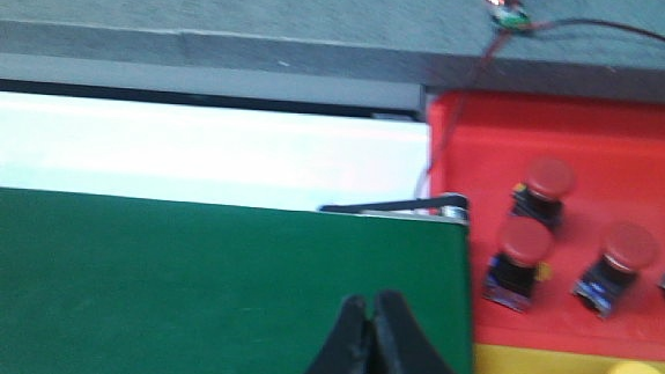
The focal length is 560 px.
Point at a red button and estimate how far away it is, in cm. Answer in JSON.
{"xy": [525, 240], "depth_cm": 39.4}
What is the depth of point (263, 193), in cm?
51.5
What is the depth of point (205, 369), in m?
0.35
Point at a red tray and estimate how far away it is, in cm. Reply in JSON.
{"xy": [656, 167], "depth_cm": 53.6}
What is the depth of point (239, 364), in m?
0.35
